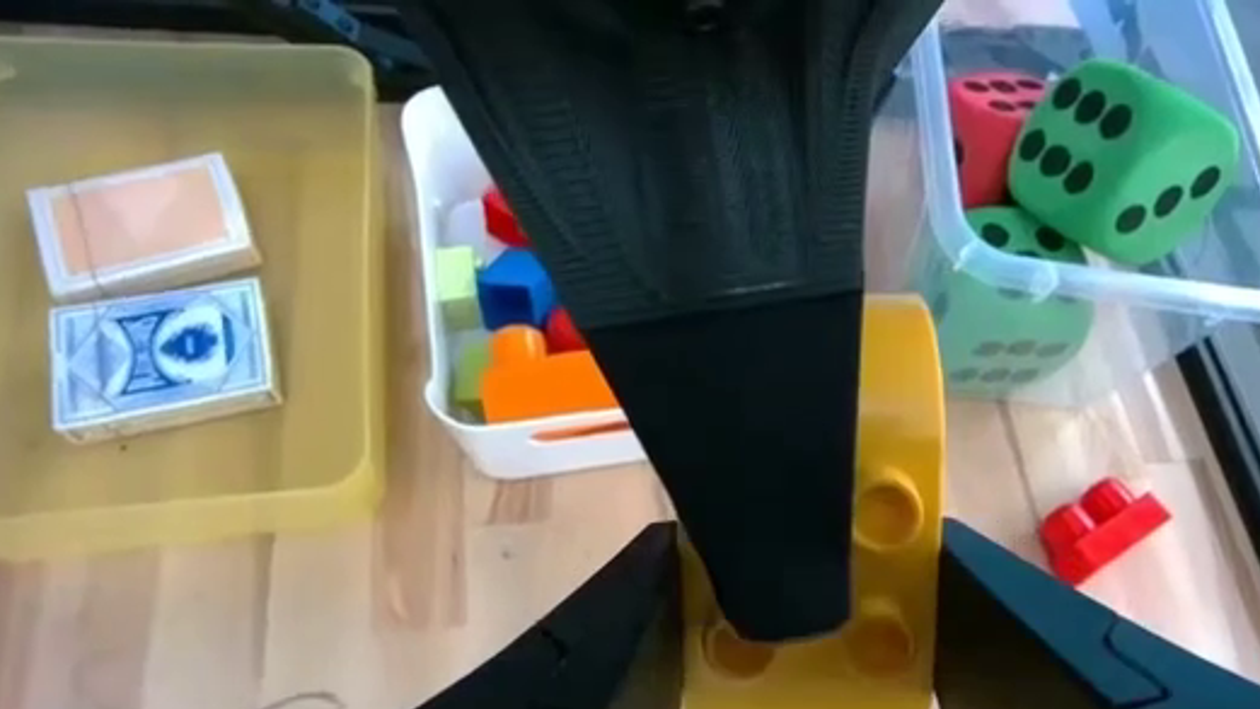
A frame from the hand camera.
To narrow the gap between the yellow block at pixel (837, 686) and the green block at pixel (1123, 165) by nudging only the green block at pixel (1123, 165), which side of the green block at pixel (1123, 165) do you touch, right or left, in the camera's view?
[1] right
[2] left
Answer: [1] right
Should I advise someone starting from the yellow block at pixel (837, 686) to search to the right in the image for the green block at pixel (1123, 165)?
[1] yes
[2] no
Answer: [1] yes
A curtain drawn sideways across the camera's view hides the blue block at pixel (516, 298) sooner than the red block at pixel (1091, 531). Was it drawn from the left or right?
[1] left
[2] right
Answer: [1] left
From the camera's viewpoint, on which side of the red block at pixel (1091, 531) is the blue block at pixel (516, 298) located: right or left?
[1] right
[2] left
Answer: [2] left
Would the yellow block at pixel (837, 686) need a longer hook than the green block at pixel (1123, 165) to pull it in to the camera?
[1] yes
[2] no
Answer: [2] no
